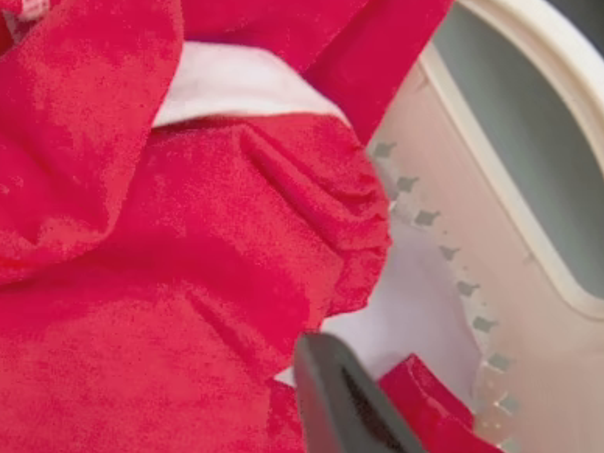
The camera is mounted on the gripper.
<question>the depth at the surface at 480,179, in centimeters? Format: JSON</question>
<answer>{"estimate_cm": 21.9}</answer>
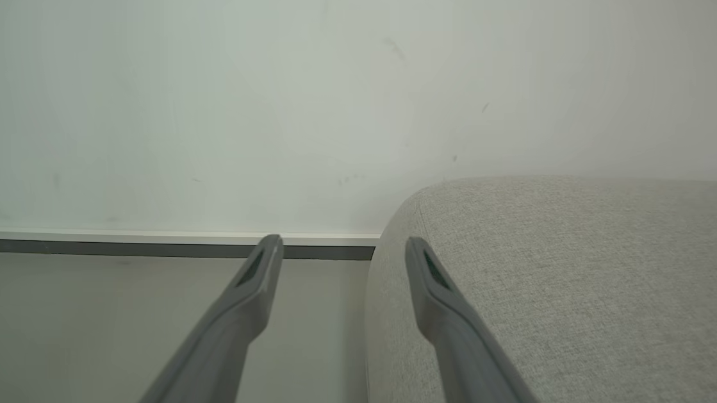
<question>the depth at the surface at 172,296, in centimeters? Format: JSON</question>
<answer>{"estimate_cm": 59.3}</answer>
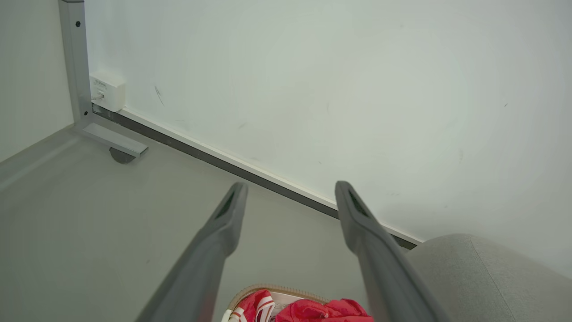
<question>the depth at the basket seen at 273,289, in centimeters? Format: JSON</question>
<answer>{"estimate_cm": 41.4}</answer>
